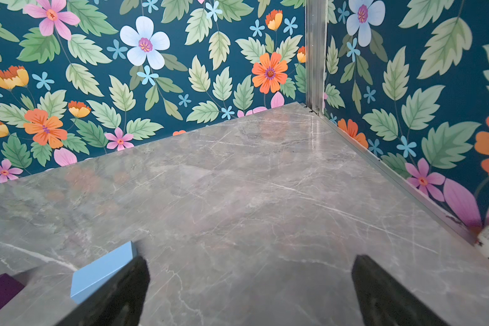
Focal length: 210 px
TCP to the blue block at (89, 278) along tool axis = 79 mm.
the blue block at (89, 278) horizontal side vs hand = Left.
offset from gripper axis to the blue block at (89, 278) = Left: 163 mm and down: 125 mm.
